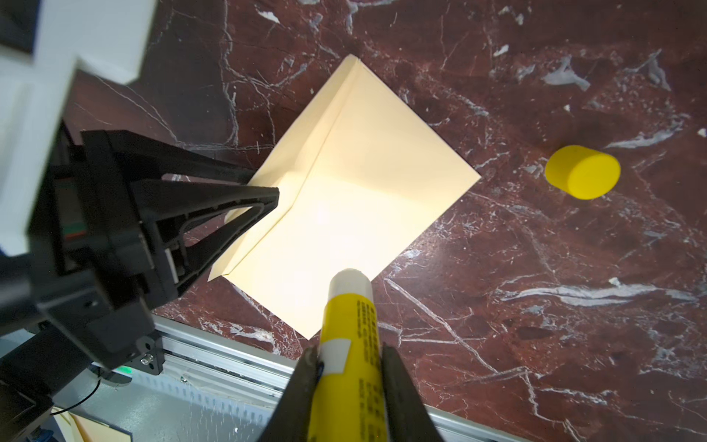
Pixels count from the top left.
please estimate depth for the point at <614, 188>
Don't use digits.
One hundred sixty-three millimetres.
Tell me how far into the scene the point at <585, 327> sits, measured from the camera. Don't use digits.
Two hundred six millimetres.
Please tell me the depth of the point at <83, 272> as seen from the camera. Don't use digits.
Seventy-nine millimetres.
The point at <340, 49> or the point at <343, 168>, which one's closer?
The point at <340, 49>.
Estimate the camera's range to the point at <238, 148>. Don't use digits.
One hundred ninety-five millimetres.
